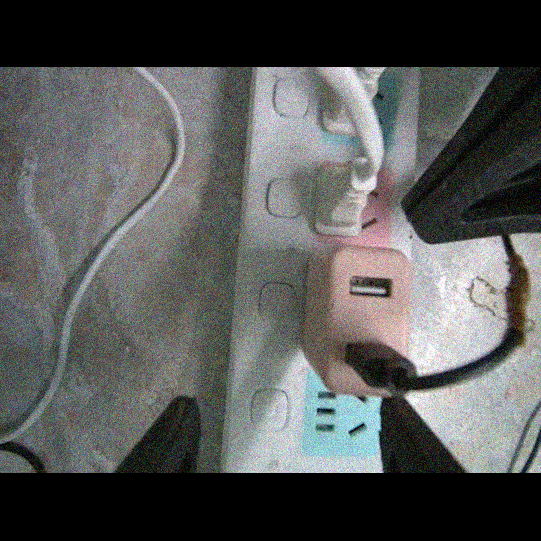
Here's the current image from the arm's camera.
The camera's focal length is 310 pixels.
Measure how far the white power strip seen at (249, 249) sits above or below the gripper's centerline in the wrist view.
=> It's 0.023 meters up.
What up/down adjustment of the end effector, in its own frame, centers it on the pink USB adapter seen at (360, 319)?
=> Offset is 0.025 meters up.
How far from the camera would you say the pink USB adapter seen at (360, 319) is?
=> Somewhere near 0.092 meters.
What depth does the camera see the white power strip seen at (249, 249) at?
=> Approximately 0.133 meters.
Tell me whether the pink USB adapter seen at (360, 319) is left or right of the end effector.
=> It's right for the pink USB adapter seen at (360, 319).
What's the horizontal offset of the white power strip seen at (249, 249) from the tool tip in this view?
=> For the white power strip seen at (249, 249): 0.017 meters to the left.
